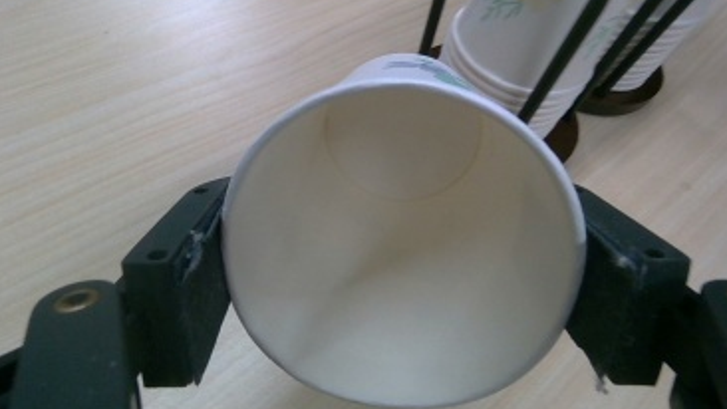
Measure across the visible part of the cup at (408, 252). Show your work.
True size ≈ 6.1 cm
Edge pixels: (278, 122), (526, 370)
Size in pixels = √((526 − 278)² + (370 − 122)²) = 351 px
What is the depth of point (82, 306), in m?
0.063
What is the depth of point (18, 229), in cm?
18.9
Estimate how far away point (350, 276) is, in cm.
9.9
